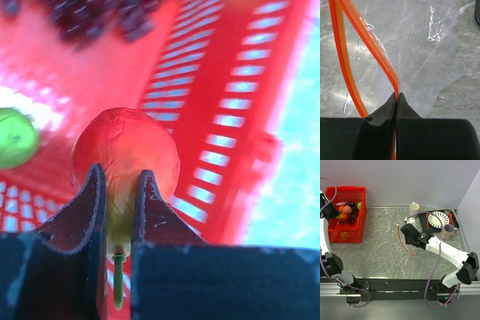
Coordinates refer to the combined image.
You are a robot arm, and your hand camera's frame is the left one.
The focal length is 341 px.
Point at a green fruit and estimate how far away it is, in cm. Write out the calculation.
Pixel: (5, 135)
Edge pixels: (6, 108), (6, 168)
Span in the image = 168 - 108 = 60 px
Actual span ~ 6.3 cm
Depth = focal length * actual span / span in the image = 341 * 6.3 / 60 = 35.8 cm
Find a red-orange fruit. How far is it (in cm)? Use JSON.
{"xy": [125, 152], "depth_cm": 14.3}
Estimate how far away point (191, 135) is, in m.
0.32
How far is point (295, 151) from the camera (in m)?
0.57
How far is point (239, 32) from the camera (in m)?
0.33
